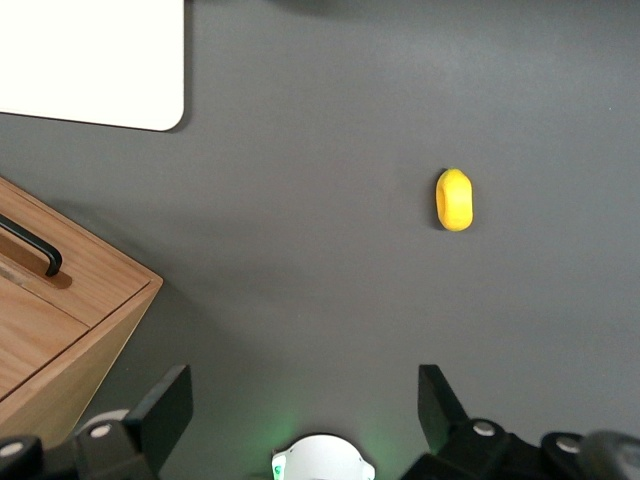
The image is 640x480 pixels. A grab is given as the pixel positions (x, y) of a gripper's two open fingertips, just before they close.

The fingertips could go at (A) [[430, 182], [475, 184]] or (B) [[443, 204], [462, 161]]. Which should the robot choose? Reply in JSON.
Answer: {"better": "A", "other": "finger_hits_object"}

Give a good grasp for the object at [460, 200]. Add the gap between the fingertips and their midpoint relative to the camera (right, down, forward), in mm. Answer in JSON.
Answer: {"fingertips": [[429, 202], [473, 197]], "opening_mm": 60, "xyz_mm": [173, -56, 526]}

